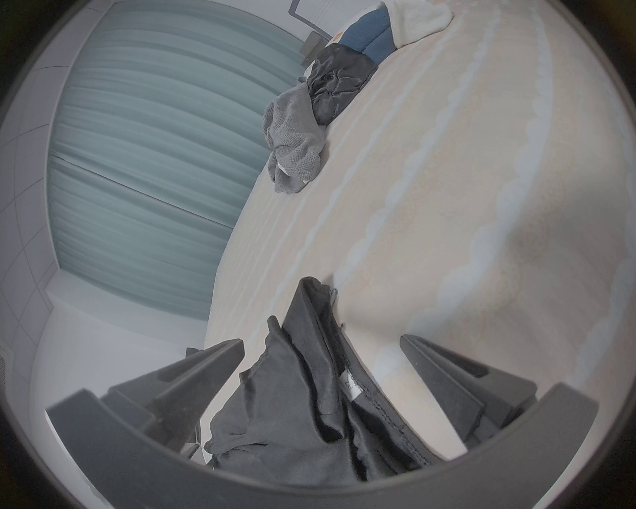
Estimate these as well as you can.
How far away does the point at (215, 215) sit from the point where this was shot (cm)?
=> 141.8 centimetres
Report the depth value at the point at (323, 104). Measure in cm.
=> 26.9 centimetres
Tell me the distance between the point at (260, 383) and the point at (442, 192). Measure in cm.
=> 25.9 centimetres
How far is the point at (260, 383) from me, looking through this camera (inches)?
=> 6.8 inches
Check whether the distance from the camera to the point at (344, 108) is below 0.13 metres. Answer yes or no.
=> no
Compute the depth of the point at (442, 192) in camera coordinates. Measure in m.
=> 0.092 metres
